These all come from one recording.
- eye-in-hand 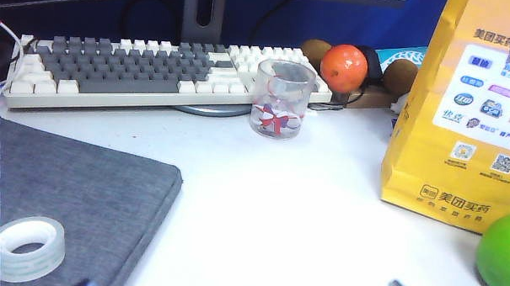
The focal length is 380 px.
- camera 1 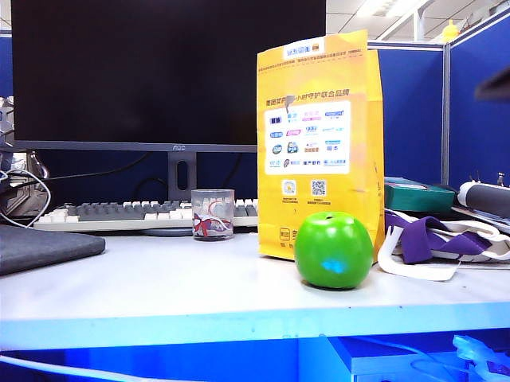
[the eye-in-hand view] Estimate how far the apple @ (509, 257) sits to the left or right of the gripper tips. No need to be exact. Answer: right: 21 centimeters
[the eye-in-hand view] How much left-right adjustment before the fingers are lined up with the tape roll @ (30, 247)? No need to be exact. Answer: left: 17 centimeters
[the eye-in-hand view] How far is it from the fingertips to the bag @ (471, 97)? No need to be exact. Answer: 34 centimeters
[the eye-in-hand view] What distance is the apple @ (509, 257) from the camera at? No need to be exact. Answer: 34 centimeters
